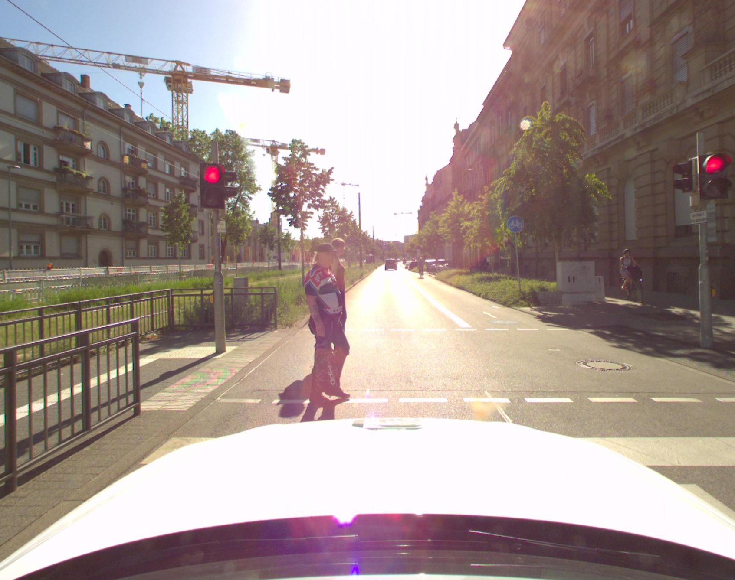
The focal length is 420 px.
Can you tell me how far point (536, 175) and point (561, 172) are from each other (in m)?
1.09

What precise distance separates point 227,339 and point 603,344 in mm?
6733

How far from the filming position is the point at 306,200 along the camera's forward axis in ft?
55.1

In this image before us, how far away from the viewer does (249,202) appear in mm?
67154

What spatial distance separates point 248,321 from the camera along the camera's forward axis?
1012 centimetres

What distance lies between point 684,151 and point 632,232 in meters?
4.76

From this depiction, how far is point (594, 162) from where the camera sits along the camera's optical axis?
773 inches

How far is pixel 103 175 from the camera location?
37.3 metres

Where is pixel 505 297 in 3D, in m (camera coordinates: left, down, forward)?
(-5.03, 0.24, 15.12)

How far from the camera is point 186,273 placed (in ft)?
97.3

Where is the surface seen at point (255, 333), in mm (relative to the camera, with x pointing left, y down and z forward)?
(2397, 897, 9253)

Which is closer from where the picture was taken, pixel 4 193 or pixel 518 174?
pixel 518 174

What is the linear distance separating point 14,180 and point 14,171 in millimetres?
591

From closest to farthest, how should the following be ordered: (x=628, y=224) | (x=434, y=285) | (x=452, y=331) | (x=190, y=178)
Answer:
(x=452, y=331), (x=628, y=224), (x=434, y=285), (x=190, y=178)

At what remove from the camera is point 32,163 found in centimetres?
3053

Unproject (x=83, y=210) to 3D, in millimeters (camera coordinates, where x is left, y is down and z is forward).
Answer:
(23238, -6544, 34976)

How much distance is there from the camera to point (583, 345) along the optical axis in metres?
7.56

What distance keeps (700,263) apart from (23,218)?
3840 centimetres

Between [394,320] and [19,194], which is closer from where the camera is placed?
[394,320]

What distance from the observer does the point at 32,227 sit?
98.9 feet

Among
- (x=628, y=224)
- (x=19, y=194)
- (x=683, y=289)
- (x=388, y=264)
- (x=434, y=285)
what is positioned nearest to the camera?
(x=683, y=289)

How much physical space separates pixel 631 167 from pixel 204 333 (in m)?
18.0

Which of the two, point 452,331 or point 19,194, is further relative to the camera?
point 19,194
